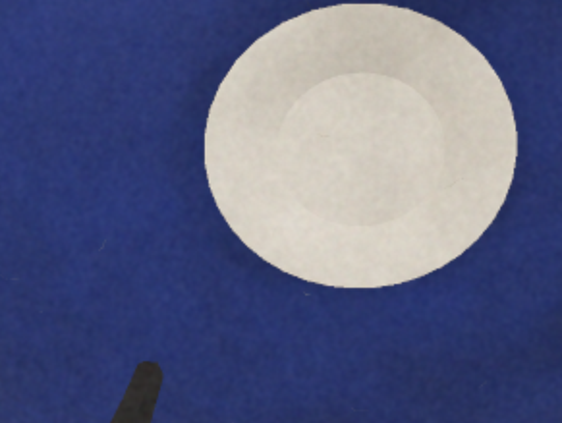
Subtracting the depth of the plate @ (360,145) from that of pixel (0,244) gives 62 mm.
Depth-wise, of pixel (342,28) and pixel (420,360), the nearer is pixel (342,28).
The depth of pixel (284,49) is 170 mm.
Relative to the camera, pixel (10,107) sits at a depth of 209 mm.
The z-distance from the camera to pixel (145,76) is 196 mm.
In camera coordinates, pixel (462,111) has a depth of 177 mm.
